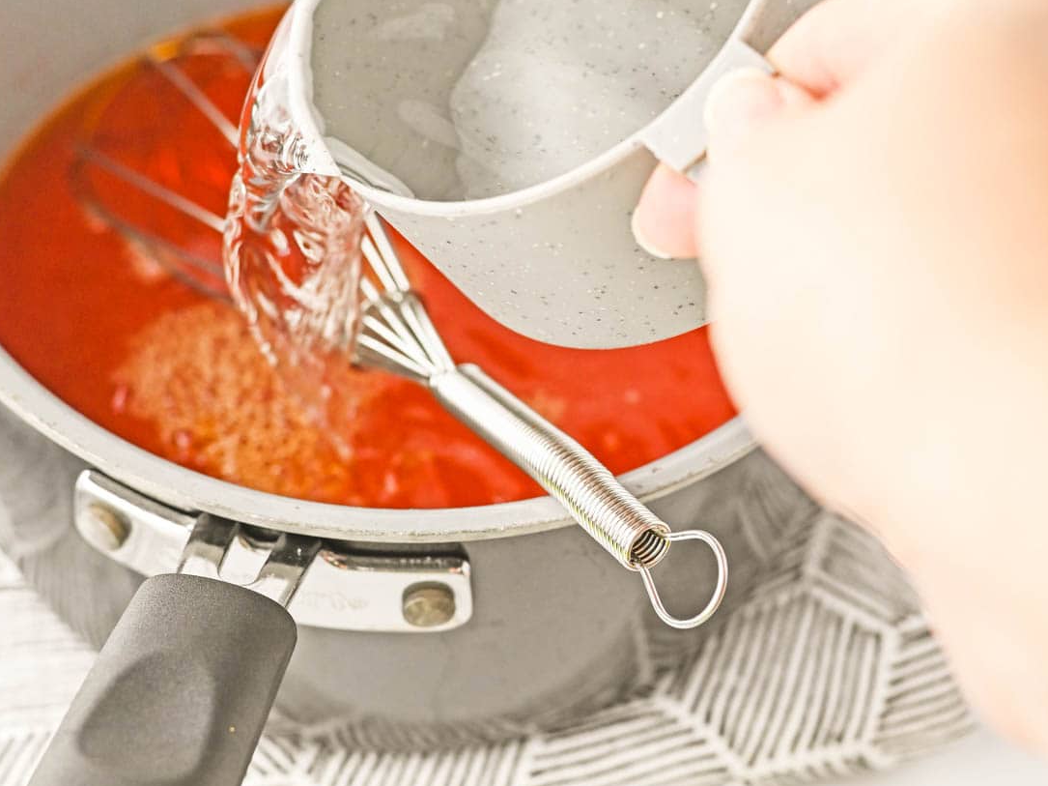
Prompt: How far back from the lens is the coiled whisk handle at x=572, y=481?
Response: Estimated at 47.5 centimeters.

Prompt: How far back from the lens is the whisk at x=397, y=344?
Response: Estimated at 54.0 centimeters.

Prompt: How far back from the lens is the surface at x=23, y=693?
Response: Estimated at 58.3 centimeters.

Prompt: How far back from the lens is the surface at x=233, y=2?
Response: Estimated at 65.0 centimeters.

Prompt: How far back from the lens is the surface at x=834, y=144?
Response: Estimated at 38.8 centimeters.

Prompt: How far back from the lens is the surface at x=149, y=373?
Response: Estimated at 59.4 centimeters.

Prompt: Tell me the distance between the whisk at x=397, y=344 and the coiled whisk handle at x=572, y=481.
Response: 7.7 centimeters

